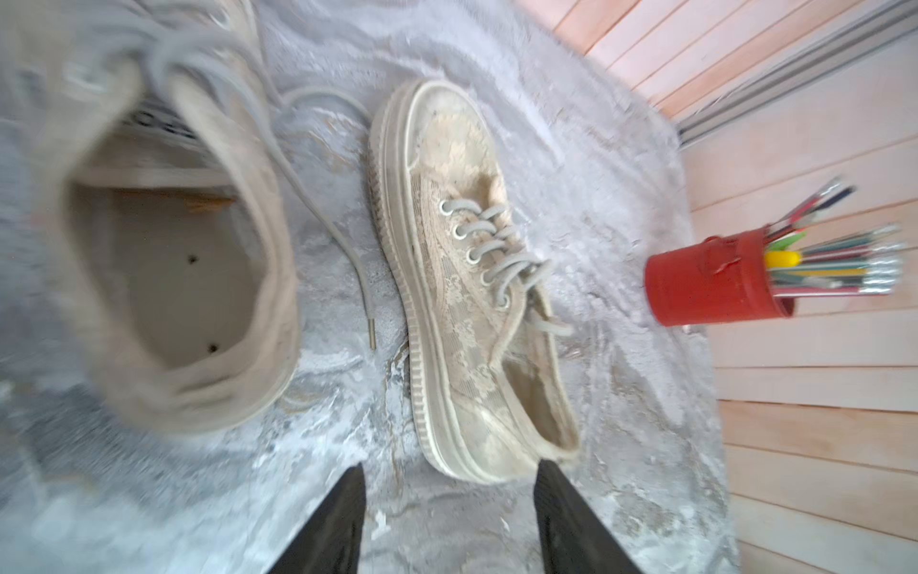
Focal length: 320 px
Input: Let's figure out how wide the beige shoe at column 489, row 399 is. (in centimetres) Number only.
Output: 9.2
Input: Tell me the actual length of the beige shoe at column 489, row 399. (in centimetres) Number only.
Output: 22.8
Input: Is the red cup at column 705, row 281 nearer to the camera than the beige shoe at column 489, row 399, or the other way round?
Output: beige shoe
